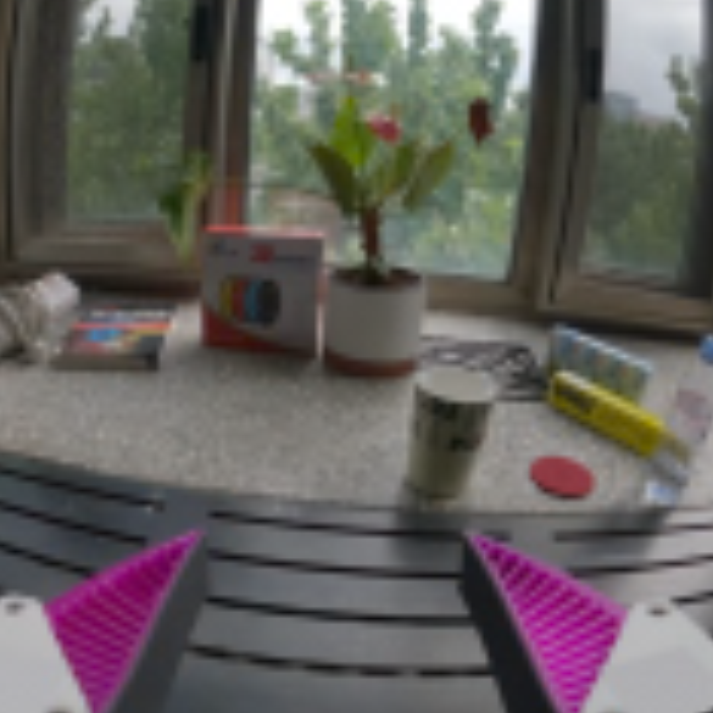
the dark bench at (326,588) depth value:
46 cm
deeper of point (588,76) and point (496,496):
point (588,76)
distance from camera to the potted plant at (374,319):
83 cm
the dark bench at (326,588) → the potted plant at (374,319) length:
47 cm
which farther point (228,466) vs point (277,155):
point (277,155)
point (124,100) camera depth:
105 cm
